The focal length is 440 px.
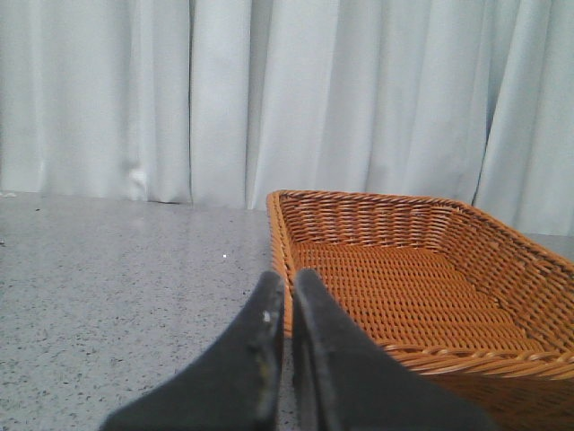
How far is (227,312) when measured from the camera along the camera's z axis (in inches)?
14.31

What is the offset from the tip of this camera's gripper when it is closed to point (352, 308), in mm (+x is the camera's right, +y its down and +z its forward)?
(54, 59, 251)

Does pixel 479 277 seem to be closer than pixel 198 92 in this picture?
Yes

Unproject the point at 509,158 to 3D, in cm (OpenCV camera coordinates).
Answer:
(33.1, -5.8, 66.4)

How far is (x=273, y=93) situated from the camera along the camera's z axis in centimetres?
62.6

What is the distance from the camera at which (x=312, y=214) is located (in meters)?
0.517

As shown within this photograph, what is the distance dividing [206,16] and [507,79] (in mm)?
426

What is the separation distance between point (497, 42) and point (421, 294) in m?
0.421

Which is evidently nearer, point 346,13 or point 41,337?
point 41,337

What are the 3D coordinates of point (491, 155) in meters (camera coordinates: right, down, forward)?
(0.301, -0.061, 0.655)

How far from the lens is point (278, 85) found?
0.622 meters

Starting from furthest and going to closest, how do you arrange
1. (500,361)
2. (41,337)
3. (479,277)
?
(479,277) → (41,337) → (500,361)

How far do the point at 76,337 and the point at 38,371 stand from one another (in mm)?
40

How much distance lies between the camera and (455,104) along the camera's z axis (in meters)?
0.625

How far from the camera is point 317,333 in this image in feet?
0.261

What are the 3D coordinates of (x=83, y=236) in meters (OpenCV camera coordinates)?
(-0.229, 0.044, 0.501)

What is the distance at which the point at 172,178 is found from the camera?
2.129 ft

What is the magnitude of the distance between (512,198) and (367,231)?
306 mm

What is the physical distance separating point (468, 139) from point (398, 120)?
10.2 cm

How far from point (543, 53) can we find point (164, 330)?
2.096 ft

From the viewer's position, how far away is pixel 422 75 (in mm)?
626

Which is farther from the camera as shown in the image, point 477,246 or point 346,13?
point 346,13

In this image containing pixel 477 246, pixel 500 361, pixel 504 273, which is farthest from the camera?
pixel 477 246

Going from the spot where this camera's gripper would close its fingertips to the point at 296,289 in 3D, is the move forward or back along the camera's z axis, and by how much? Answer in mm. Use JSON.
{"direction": "back", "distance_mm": 17}

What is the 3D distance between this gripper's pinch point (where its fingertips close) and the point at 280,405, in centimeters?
17.2

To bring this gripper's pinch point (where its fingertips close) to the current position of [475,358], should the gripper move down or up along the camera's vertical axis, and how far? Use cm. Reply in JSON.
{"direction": "down", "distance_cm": 4.2}

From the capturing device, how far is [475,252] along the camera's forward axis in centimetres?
46.3
